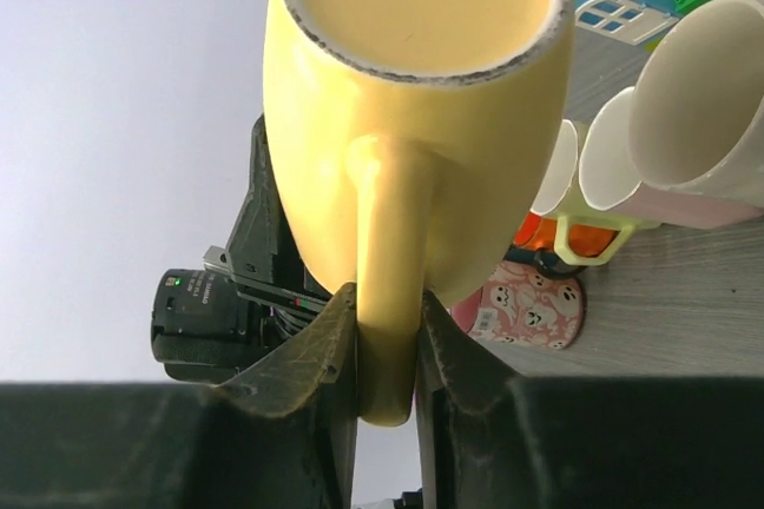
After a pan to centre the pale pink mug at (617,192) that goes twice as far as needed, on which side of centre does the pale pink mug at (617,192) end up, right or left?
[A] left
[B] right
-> A
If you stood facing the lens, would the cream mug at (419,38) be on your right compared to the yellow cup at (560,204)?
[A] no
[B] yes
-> B
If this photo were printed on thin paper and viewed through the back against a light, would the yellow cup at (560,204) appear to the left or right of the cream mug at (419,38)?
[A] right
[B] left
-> B
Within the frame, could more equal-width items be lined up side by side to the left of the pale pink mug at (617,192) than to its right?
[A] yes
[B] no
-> A
